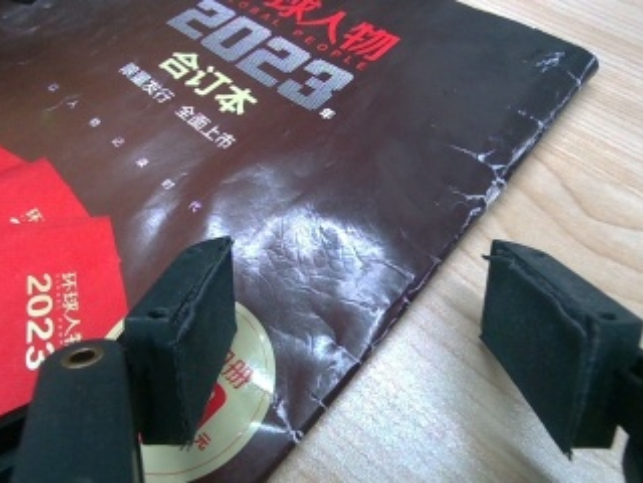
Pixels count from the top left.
Q: Range to the surface at column 583, row 129? Roughly is fine. Use a full sentence.
A: The z-distance from the camera to the surface at column 583, row 129 is 14 cm.
Q: Work out whether the surface at column 553, row 276 or the surface at column 525, row 457 is the more distant one. Use a full sentence.
A: In this photo, of the surface at column 553, row 276 and the surface at column 525, row 457, the more distant one is the surface at column 525, row 457.
Q: Find a creased cover and give the pixel.
A: column 300, row 151
